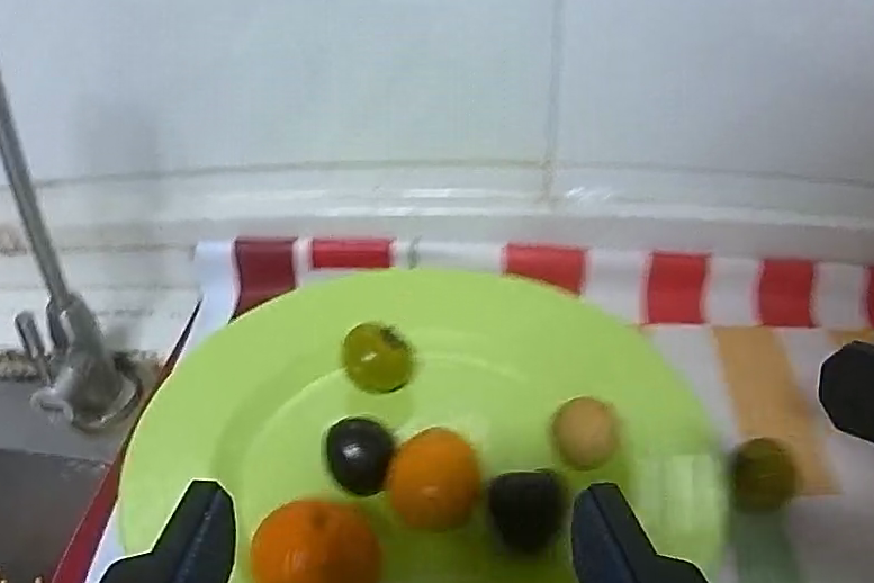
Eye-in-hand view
(1) Would the pale yellow fruit near column 583, row 433 sit on the right once the photo is rotated through 180 degrees?
Solution: no
(2) Looking at a transparency of this image from the side where it reads correctly, is the pale yellow fruit near column 583, row 433 to the right or left?
Solution: right
